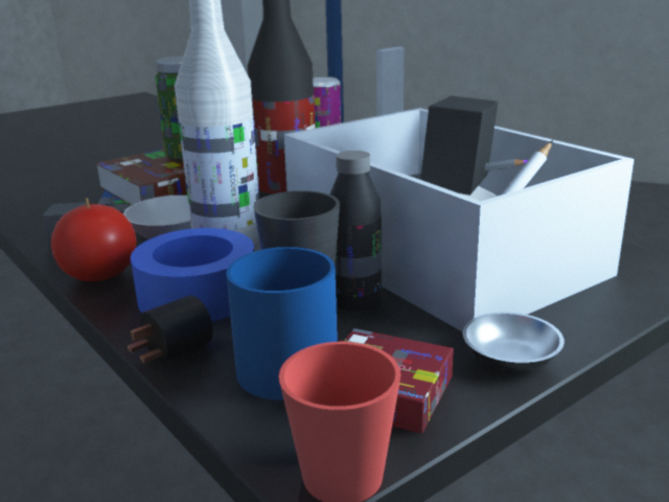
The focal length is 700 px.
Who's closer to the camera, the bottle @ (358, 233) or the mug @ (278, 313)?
The mug
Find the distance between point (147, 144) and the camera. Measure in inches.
Roughly 48.5 in
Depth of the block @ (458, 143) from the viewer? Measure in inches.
Roughly 25.7 in
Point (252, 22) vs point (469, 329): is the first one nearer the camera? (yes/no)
No
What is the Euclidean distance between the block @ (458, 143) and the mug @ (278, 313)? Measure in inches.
Roughly 10.3 in
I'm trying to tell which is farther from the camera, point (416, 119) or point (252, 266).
Point (416, 119)
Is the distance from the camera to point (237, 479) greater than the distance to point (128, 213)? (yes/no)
No
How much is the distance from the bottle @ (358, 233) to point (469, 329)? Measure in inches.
Roughly 5.0 in
